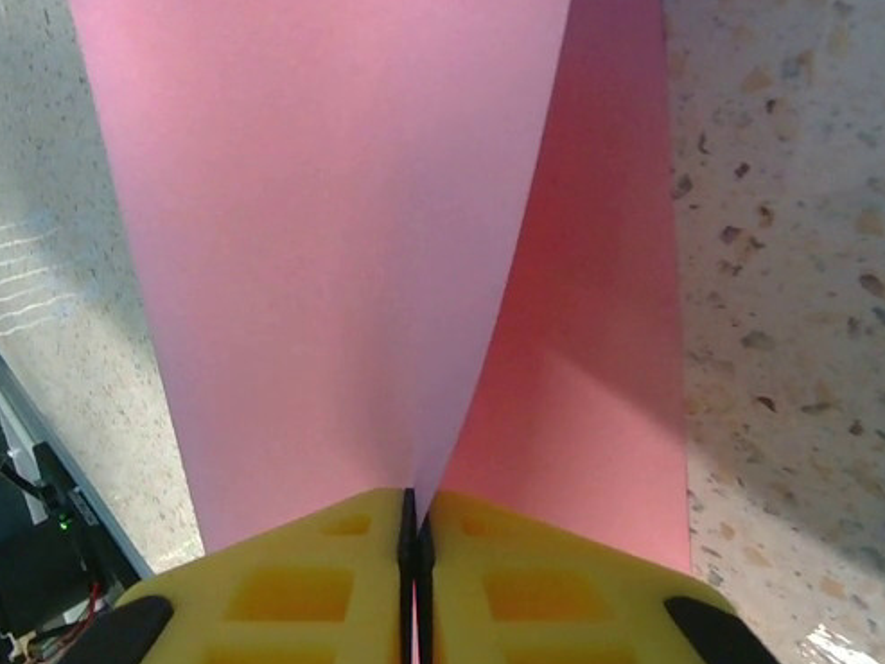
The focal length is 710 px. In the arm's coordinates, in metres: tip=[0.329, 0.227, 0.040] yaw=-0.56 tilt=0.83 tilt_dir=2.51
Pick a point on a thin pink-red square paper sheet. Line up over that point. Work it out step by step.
Thin pink-red square paper sheet: pixel (368, 182)
Where the gripper would land: (540, 436)
Error right in the picture ≈ -0.029 m
Error up in the picture ≈ 0.036 m
Picture right, in the arm's axes = (cos(yaw), sin(yaw)) = (cos(-0.56), sin(-0.56)) = (0.847, -0.531)
Picture up, in the arm's axes = (-sin(yaw), cos(yaw)) = (0.531, 0.847)
Move = error right × picture right + error up × picture up = -0.029 × (0.847, -0.531) + 0.036 × (0.531, 0.847) = (-0.005, 0.046) m
New position = tip + move = (0.329, 0.227) + (-0.005, 0.046) = (0.324, 0.273) m
Length of the move = √((-0.005)² + 0.046²) = 0.046 m
Lined up before moving (within 0.02 m)? 0.046 ≥ 0.02, so no
